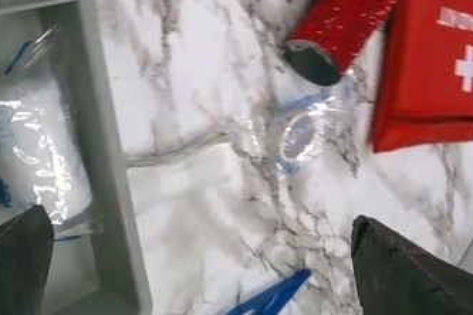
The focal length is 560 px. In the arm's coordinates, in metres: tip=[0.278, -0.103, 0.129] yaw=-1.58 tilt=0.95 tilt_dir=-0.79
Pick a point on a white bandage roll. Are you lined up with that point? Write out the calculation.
White bandage roll: at (23, 119)
Where the gripper would land, going straight down: (46, 172)
Error right in the picture ≈ -0.007 m
Error up in the picture ≈ 0.020 m
Picture right, in the arm's axes = (cos(yaw), sin(yaw)) = (cos(-1.58), sin(-1.58)) = (-0.009, -1.000)
Picture up, in the arm's axes = (-sin(yaw), cos(yaw)) = (1.000, -0.009)
Move = error right × picture right + error up × picture up = -0.007 × (-0.009, -1.000) + 0.020 × (1.000, -0.009) = (0.020, 0.007) m
New position = tip + move = (0.278, -0.103) + (0.020, 0.007) = (0.298, -0.096) m
Distance to move = √(0.020² + 0.007²) = 0.021 m
Lined up (within 0.02 m)? 0.021 ≥ 0.02, so no
